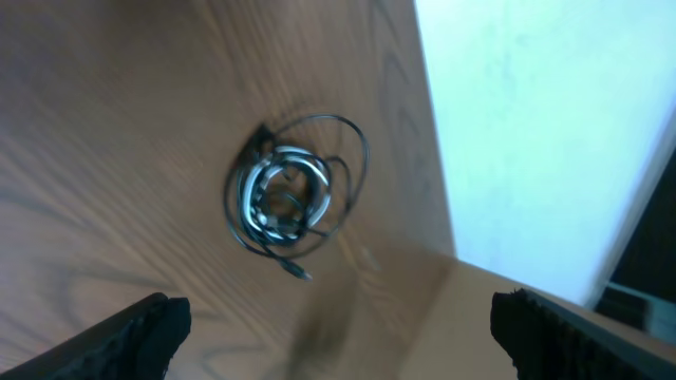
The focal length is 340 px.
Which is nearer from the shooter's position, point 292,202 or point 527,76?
point 292,202

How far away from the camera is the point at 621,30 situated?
0.422 metres

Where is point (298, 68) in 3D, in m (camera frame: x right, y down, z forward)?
(-0.049, -0.140, 0.393)

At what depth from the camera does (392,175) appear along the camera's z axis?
632 mm

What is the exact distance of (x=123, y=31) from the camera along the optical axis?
254 mm

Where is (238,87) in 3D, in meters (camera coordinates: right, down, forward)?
(-0.102, -0.103, 0.341)

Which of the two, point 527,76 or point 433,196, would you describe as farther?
point 433,196

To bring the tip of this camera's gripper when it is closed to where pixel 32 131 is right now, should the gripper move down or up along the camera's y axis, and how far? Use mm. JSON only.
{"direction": "up", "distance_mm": 73}

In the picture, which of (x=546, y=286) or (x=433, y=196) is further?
(x=546, y=286)

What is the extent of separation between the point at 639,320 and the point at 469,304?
0.394 m

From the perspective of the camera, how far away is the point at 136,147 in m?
0.283

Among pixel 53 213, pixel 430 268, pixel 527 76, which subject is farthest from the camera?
pixel 430 268

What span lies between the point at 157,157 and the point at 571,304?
1058mm

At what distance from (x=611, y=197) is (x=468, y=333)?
0.537 m

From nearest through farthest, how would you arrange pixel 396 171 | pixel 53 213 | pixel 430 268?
pixel 53 213, pixel 396 171, pixel 430 268

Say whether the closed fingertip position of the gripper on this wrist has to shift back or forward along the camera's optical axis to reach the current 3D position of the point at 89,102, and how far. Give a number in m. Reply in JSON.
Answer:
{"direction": "forward", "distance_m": 0.154}

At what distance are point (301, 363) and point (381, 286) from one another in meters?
0.234

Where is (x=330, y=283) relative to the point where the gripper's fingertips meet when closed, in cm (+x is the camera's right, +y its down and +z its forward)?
(-1.7, 12.0, 46.9)

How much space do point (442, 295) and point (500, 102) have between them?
66.7cm

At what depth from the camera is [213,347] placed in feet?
1.331

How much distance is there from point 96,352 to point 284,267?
1.345 feet

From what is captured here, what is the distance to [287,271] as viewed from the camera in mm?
473

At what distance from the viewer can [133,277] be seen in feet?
1.015

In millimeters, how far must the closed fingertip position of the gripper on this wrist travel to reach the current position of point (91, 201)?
262

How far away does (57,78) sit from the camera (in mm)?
233

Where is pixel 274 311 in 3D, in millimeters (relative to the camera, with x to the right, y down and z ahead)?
(-92, 168, 473)

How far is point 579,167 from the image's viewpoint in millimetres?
609
